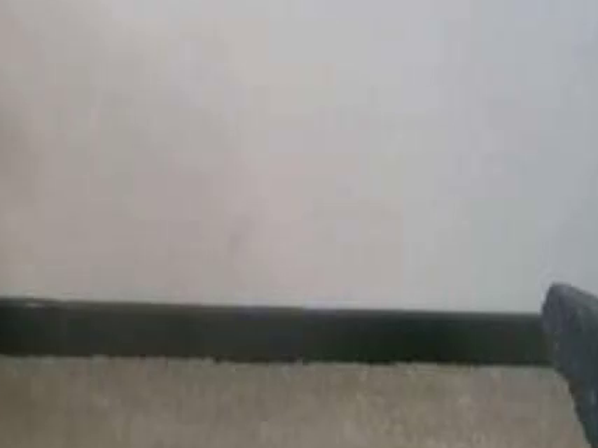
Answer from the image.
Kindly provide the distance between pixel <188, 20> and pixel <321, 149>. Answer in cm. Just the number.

16.6

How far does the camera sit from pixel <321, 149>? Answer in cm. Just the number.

70.7

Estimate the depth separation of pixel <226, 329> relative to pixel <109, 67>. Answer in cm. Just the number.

10.6

